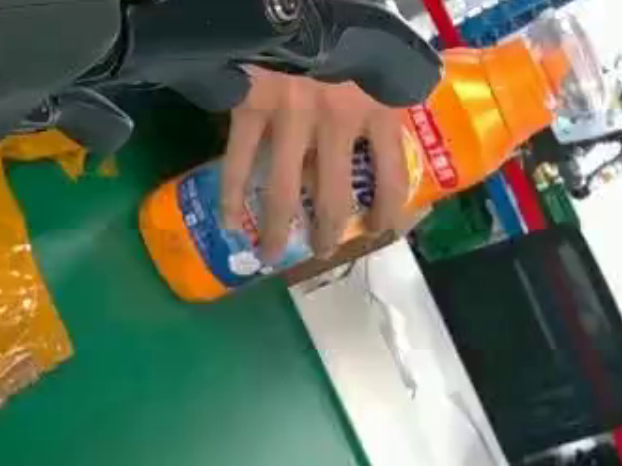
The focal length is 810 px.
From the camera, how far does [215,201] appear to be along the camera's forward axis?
506 millimetres

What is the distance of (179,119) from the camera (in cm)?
67.0

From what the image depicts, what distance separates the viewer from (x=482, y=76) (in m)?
0.54

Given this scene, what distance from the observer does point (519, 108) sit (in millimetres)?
546

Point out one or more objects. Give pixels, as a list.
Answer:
- bottle [312, 170]
